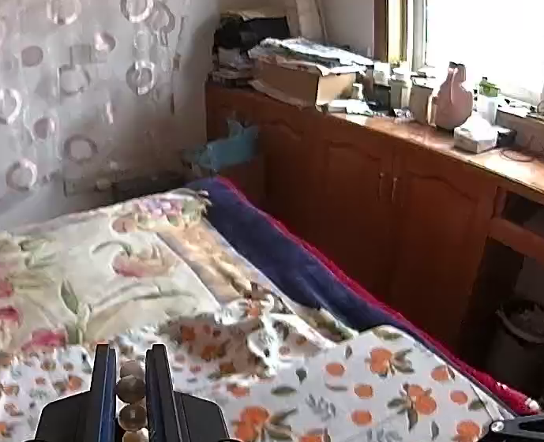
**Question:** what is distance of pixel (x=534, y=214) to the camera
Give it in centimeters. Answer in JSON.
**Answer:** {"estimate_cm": 130.8}

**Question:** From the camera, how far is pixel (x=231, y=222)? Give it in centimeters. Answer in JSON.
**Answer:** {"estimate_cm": 140.2}

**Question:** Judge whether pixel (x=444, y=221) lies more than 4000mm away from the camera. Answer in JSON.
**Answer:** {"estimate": false}

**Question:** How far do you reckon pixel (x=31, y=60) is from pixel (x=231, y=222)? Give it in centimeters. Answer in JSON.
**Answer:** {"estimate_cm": 113.7}

